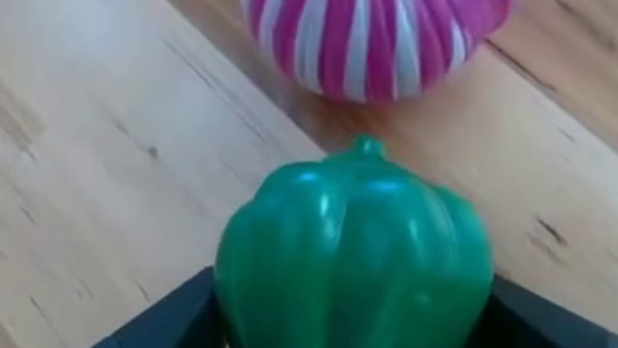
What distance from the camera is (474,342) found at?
0.10 meters

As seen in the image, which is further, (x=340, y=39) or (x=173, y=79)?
(x=173, y=79)

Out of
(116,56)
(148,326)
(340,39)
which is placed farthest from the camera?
(116,56)

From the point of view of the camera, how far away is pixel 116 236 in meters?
0.13

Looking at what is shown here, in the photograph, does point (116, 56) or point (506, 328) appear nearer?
point (506, 328)

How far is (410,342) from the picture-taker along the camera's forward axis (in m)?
0.08

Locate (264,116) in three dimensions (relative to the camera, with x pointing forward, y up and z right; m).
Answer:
(0.135, 0.014, -0.011)

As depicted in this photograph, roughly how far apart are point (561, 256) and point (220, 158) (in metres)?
0.08

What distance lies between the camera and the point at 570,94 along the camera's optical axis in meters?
0.12

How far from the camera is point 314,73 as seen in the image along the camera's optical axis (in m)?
0.11

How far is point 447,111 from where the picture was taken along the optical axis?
0.13m

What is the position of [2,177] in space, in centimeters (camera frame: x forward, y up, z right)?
(14.4, -0.1, -8.2)

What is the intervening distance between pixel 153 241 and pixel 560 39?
0.347 feet

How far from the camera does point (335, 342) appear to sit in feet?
0.26

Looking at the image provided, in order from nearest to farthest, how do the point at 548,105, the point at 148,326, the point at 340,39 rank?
the point at 148,326
the point at 340,39
the point at 548,105

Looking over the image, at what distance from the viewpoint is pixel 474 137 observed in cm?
12.4

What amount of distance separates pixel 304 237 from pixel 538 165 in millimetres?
67

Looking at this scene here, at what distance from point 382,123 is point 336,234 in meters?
0.06

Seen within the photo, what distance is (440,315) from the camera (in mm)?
80

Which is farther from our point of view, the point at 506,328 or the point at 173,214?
the point at 173,214

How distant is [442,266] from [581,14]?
0.269ft

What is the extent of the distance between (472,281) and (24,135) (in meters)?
0.12

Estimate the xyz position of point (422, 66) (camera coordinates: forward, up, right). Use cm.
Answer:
(10.2, 2.0, 2.1)
